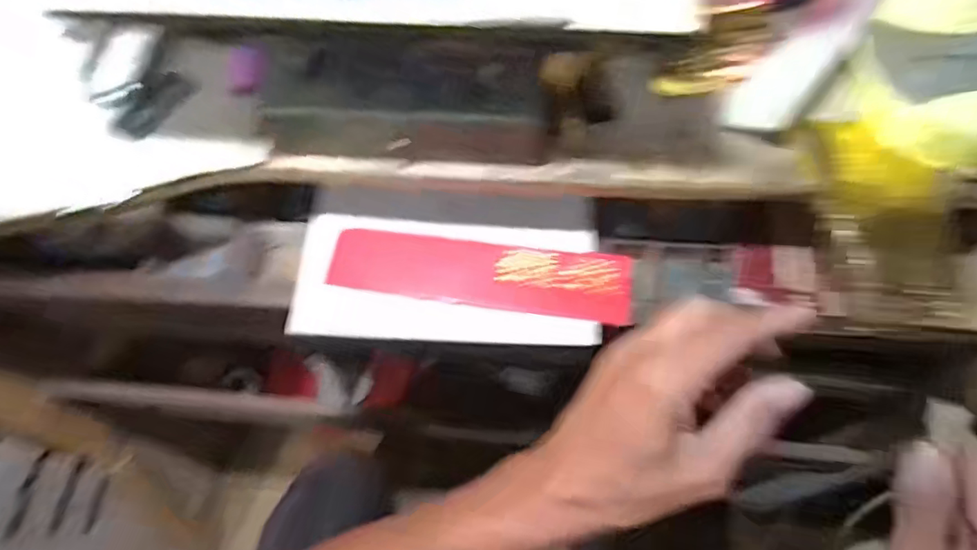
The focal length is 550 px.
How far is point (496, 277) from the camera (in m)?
0.392
